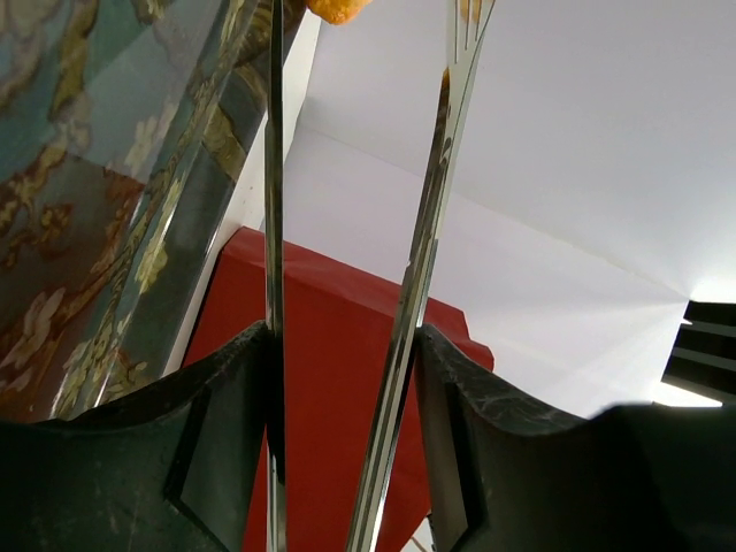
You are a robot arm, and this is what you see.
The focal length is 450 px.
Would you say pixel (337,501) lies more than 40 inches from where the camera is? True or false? false
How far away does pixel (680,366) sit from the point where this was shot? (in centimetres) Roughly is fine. 217
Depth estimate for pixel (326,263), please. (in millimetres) 455
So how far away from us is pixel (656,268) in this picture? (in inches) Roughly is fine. 36
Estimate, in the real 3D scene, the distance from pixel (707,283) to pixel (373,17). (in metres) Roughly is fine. 0.84
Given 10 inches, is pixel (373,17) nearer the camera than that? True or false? false
